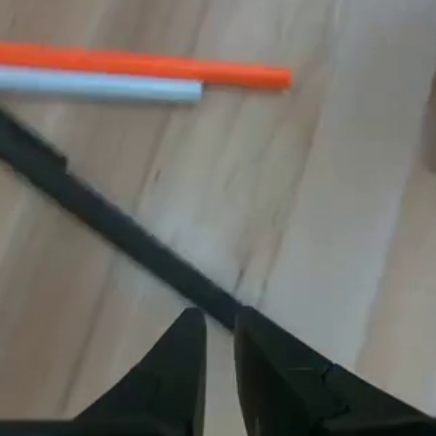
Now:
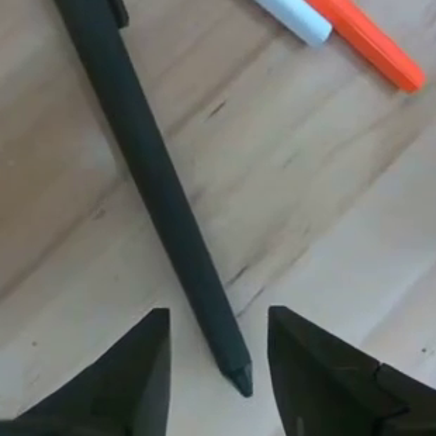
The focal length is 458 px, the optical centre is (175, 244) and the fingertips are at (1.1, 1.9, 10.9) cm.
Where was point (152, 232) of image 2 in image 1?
[156, 279]
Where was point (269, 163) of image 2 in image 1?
[216, 189]
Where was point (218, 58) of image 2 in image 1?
[139, 145]
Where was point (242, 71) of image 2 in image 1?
[160, 143]
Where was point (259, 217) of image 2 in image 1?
[231, 229]
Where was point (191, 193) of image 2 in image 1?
[169, 238]
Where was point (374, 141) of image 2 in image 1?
[289, 130]
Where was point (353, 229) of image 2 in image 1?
[314, 198]
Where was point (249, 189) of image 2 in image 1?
[212, 213]
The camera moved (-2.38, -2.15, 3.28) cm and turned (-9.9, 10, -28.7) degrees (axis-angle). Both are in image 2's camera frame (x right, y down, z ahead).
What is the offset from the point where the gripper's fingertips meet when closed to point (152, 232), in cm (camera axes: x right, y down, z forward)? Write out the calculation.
In image 1: (156, 279)
Lens distortion: small
Corrected for the turn = (156, 279) rotated by (9.9, -10, 28.7) degrees = (82, 169)
Shift in x = 82 − 152 = -70 px
Pixels from centre = 82 − 175 = -93 px
Depth = (focal length × move right − pixels from centre × move ahead) ÷ shift = (458 × (-2.38) − (-93) × 3.28) ÷ (-70) = (-1090.04 − (-305.04)) ÷ (-70) = -785 ÷ (-70) = 11.2 cm
Right of the camera = (x − centre x) × depth ÷ focal length = (152 − 175) × 11.2 ÷ 458 = -0.6 cm
Down from the camera = (y − centre y) × depth ÷ focal length = (232 − 244) × 11.2 ÷ 458 = -0.3 cm
Offset = (right, down, depth) − fingertips = (-0.6, -0.3, 11.2) − (1.1, 1.9, 10.9) = (-1.7, -2.2, 0.3) cm
Between the fingers? no
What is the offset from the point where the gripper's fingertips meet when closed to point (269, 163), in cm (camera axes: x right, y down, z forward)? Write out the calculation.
In image 1: (216, 189)
Lens distortion: small
Corrected for the turn = (216, 189) rotated by (9.9, -10, 28.7) degrees = (181, 118)
Shift in x = 181 − 269 = -88 px
Pixels from centre = 181 − 175 = 6 px
Depth = (focal length × move right − pixels from centre × move ahead) ÷ shift = (458 × (-2.38) − 6 × 3.28) ÷ (-88) = (-1090.04 − 19.68) ÷ (-88) = -1109.72 ÷ (-88) = 12.6 cm
Right of the camera = (x − centre x) × depth ÷ focal length = (269 − 175) × 12.6 ÷ 458 = 2.6 cm
Down from the camera = (y − centre y) × depth ÷ focal length = (163 − 244) × 12.6 ÷ 458 = -2.2 cm
Offset = (right, down, depth) − fingertips = (2.6, -2.2, 12.6) − (1.1, 1.9, 10.9) = (1.5, -4.1, 1.7) cm
Between the fingers? no
